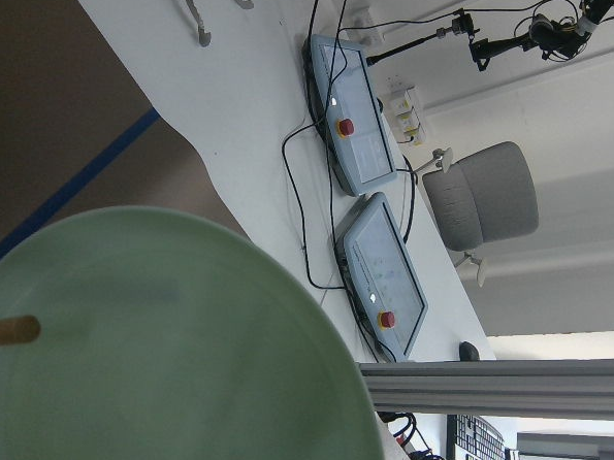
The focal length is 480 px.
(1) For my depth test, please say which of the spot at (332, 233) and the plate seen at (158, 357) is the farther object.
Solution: the spot at (332, 233)
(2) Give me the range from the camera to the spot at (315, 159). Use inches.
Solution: 33.3 in
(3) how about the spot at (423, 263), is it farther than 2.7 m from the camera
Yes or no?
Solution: no
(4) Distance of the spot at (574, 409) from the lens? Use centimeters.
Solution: 45.8 cm
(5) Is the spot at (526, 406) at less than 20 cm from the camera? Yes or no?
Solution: no
